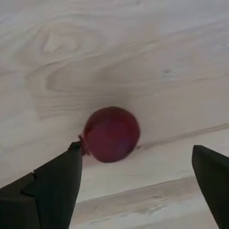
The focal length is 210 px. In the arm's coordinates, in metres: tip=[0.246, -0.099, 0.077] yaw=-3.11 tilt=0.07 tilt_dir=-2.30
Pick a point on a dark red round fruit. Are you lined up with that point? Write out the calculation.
Dark red round fruit: pixel (110, 133)
Where the gripper would land: (127, 120)
Error right in the picture ≈ -0.013 m
Error up in the picture ≈ -0.007 m
Picture right, in the arm's axes = (cos(yaw), sin(yaw)) = (cos(-3.11), sin(-3.11)) = (-1.000, -0.032)
Picture up, in the arm's axes = (-sin(yaw), cos(yaw)) = (0.032, -1.000)
Move = error right × picture right + error up × picture up = -0.013 × (-1.000, -0.032) + (-0.007) × (0.032, -1.000) = (0.013, 0.007) m
Target = tip + move = (0.246, -0.099) + (0.013, 0.007) = (0.259, -0.092) m
Length of the move = √(0.013² + 0.007²) = 0.015 m
Lined up (within 0.02 m)? 0.015 < 0.02, so yes
